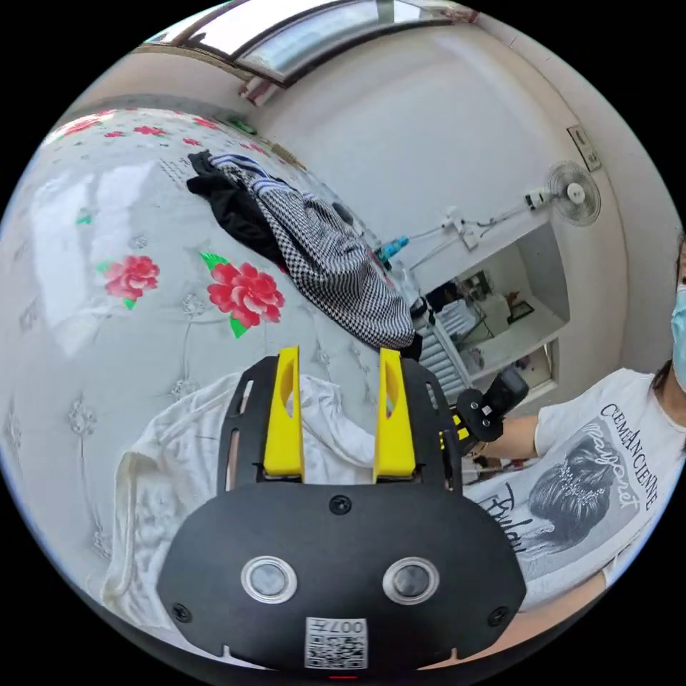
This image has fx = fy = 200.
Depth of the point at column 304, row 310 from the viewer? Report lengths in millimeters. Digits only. 388
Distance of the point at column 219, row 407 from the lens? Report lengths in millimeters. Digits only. 181
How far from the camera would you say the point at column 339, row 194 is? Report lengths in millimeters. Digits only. 1180
